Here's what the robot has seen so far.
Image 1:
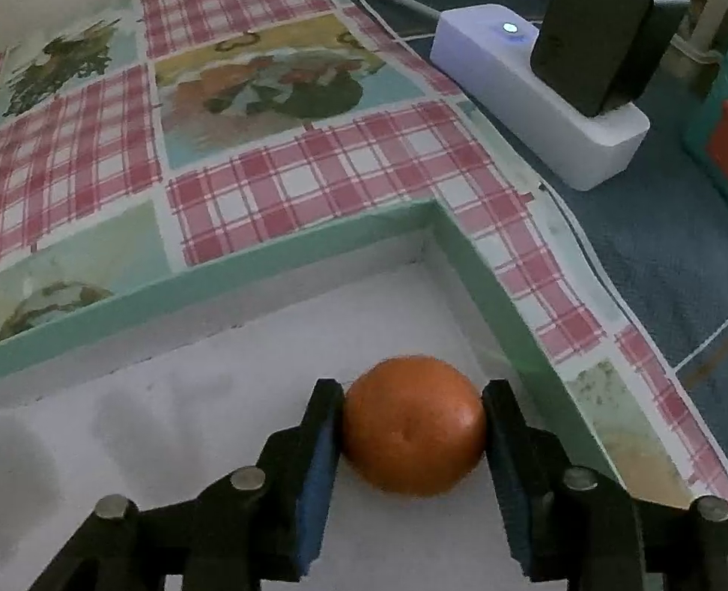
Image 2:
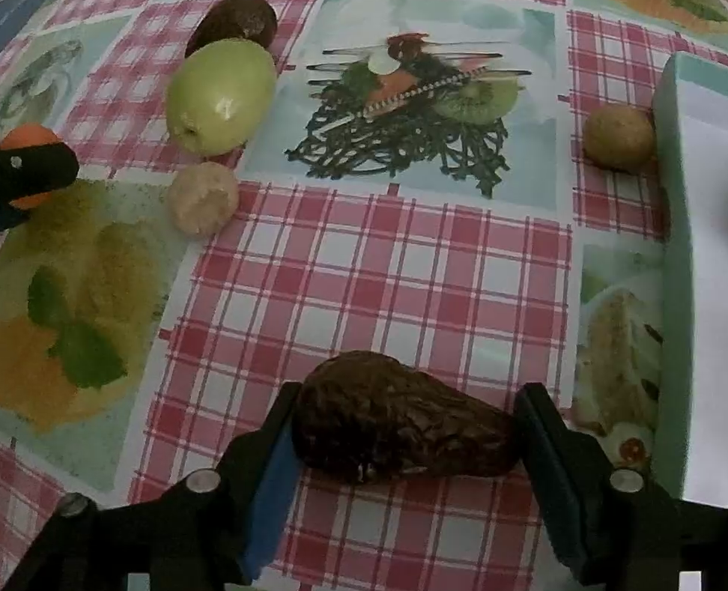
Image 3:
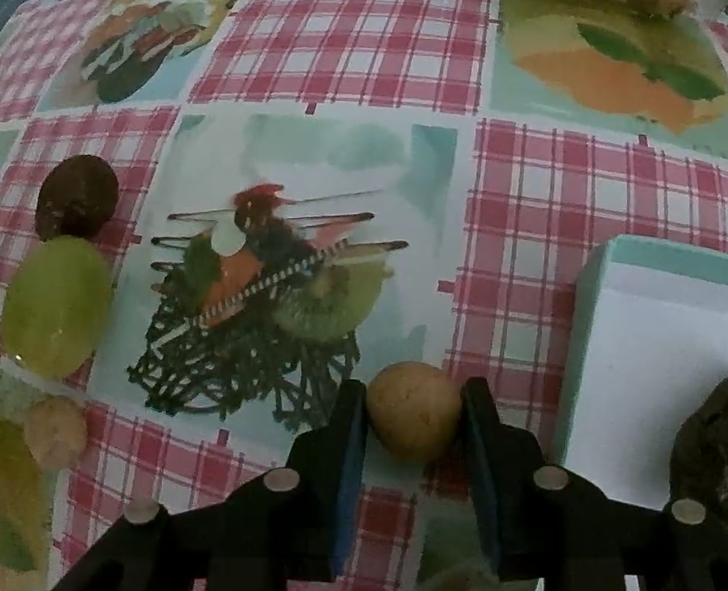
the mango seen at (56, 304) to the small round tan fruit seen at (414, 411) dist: 116 mm
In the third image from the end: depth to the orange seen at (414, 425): 100 mm
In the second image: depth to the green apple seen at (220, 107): 144 mm
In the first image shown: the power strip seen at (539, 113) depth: 179 mm
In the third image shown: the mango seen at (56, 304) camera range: 126 mm
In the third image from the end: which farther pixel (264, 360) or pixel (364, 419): pixel (264, 360)
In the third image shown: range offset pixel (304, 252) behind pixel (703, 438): 61 mm
